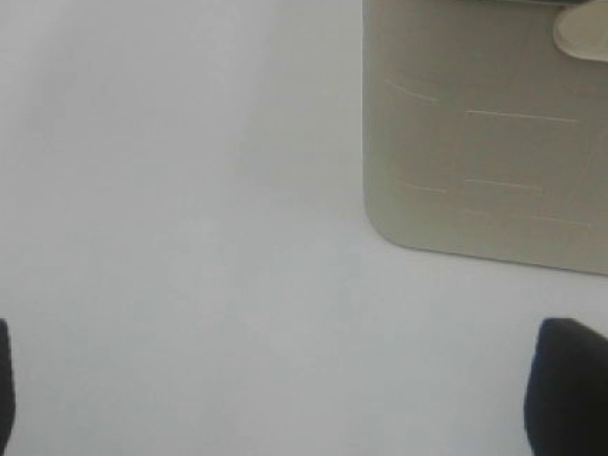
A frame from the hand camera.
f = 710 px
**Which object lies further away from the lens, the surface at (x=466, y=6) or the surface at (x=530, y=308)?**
the surface at (x=530, y=308)

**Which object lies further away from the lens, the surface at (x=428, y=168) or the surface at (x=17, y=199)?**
the surface at (x=17, y=199)

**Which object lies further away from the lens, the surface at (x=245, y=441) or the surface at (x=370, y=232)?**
the surface at (x=370, y=232)

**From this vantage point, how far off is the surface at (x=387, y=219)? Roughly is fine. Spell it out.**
forty centimetres

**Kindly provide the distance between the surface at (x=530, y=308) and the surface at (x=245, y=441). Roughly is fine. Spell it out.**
sixteen centimetres

